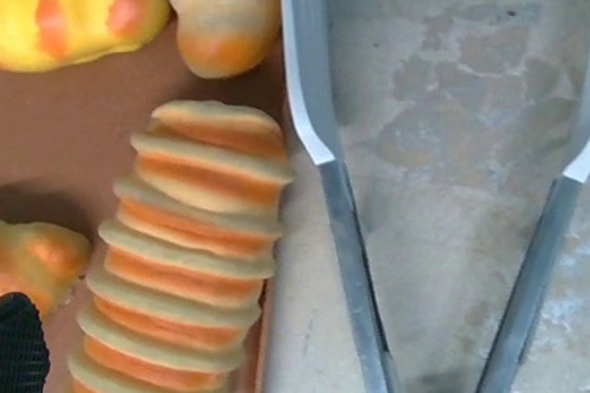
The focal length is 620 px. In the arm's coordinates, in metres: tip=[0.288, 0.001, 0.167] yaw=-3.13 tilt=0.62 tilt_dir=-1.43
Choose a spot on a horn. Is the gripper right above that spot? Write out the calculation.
Horn: pixel (166, 289)
Going straight down, the gripper lands at: (380, 244)
Error right in the picture ≈ -0.073 m
Error up in the picture ≈ -0.012 m
Picture right, in the arm's axes = (cos(yaw), sin(yaw)) = (cos(-3.13), sin(-3.13)) = (-1.000, -0.012)
Picture up, in the arm's axes = (-sin(yaw), cos(yaw)) = (0.012, -1.000)
Move = error right × picture right + error up × picture up = -0.073 × (-1.000, -0.012) + (-0.012) × (0.012, -1.000) = (0.073, 0.013) m
New position = tip + move = (0.288, 0.001) + (0.073, 0.013) = (0.361, 0.014) m
Length of the move = √(0.073² + 0.013²) = 0.074 m
Lined up (within 0.02 m)? 0.074 ≥ 0.02, so no
